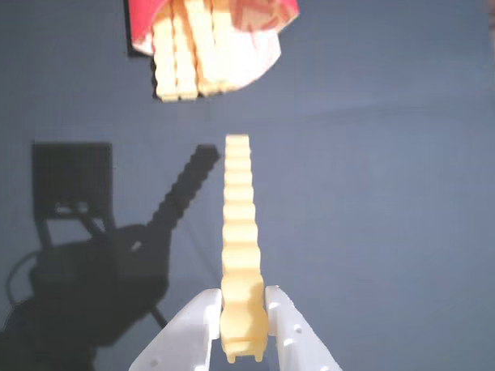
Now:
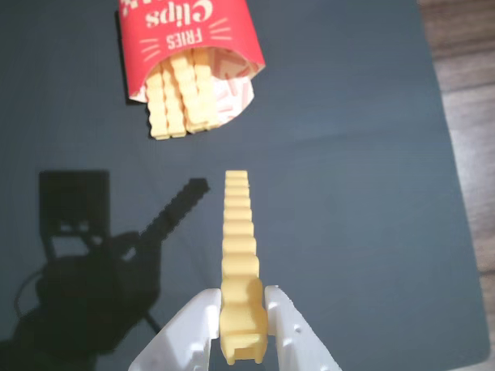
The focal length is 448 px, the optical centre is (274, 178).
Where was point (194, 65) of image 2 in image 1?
[211, 10]
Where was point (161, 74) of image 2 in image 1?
[172, 19]
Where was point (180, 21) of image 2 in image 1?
out of view
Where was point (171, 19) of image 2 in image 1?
out of view
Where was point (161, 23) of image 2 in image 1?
out of view
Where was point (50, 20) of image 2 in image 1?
out of view
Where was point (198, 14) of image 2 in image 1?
out of view
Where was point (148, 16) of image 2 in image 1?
out of view
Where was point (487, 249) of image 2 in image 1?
out of view
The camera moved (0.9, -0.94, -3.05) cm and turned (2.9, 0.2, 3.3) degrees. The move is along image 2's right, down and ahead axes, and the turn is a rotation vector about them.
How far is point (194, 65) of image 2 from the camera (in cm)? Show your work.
Match in image 1: (211, 10)
Lens distortion: too large to triangulate
Depth by eye ≈ 25.6 cm
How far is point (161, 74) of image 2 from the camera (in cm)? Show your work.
Match in image 1: (172, 19)
Lens distortion: too large to triangulate
Depth by eye ≈ 26.2 cm
